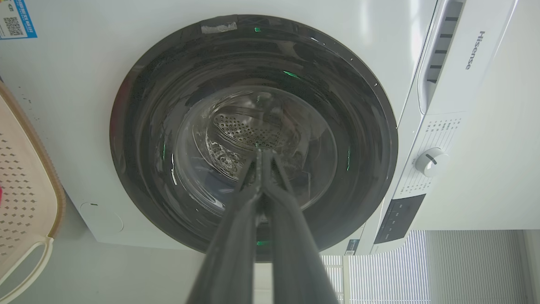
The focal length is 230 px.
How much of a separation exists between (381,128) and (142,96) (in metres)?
0.378

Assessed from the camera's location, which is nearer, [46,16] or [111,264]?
[46,16]

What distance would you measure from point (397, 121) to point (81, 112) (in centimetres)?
57.1

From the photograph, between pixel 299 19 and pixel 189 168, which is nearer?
pixel 299 19

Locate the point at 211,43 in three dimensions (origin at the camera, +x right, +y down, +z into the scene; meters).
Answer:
(-0.079, -0.147, 0.299)

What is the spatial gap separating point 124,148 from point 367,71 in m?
0.418

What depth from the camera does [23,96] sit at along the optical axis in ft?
1.287

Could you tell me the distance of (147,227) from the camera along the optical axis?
577mm

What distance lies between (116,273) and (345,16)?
92.5 centimetres

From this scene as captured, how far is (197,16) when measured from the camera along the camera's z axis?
301mm

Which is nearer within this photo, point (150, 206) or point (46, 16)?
point (46, 16)

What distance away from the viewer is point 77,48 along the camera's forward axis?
0.338 meters

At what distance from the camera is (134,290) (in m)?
0.794

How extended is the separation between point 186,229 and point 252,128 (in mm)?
260

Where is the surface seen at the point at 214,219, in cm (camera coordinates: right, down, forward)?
(-11.9, 14.4, 49.2)

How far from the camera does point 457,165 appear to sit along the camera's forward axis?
1.635ft

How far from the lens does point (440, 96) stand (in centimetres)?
36.7

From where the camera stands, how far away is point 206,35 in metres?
0.292

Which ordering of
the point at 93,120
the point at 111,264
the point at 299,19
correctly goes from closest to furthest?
the point at 299,19 < the point at 93,120 < the point at 111,264

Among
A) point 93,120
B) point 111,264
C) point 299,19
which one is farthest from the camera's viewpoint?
point 111,264

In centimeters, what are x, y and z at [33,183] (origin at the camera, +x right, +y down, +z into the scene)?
(-40.2, 5.4, 36.4)

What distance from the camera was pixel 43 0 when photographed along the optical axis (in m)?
0.301

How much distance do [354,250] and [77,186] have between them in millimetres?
704
